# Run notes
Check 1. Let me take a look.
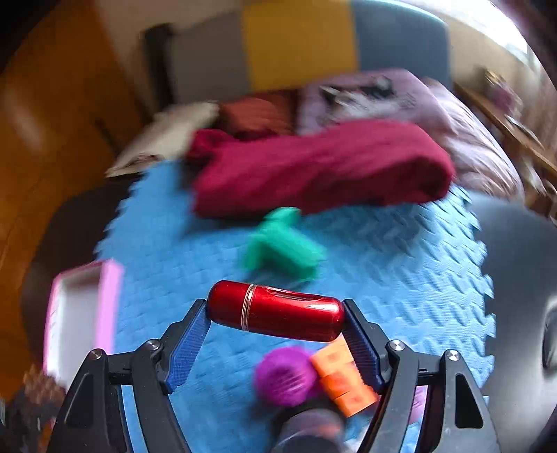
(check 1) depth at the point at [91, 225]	355 mm
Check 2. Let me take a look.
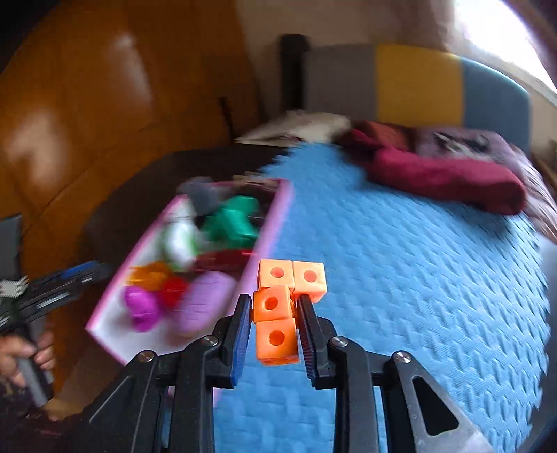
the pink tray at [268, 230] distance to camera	239 mm
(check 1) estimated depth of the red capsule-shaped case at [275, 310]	100 mm
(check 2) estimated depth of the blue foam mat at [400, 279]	192 mm
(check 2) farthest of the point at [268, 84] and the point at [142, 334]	the point at [268, 84]
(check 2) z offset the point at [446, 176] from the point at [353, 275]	35 mm
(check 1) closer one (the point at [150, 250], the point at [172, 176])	the point at [150, 250]
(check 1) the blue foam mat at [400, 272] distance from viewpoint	189 mm
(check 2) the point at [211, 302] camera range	188 mm
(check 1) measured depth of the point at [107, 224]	331 mm
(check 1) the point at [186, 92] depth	695 mm
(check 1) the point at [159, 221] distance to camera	284 mm
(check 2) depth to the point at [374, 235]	240 mm
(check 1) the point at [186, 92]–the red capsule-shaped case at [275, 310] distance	981 mm
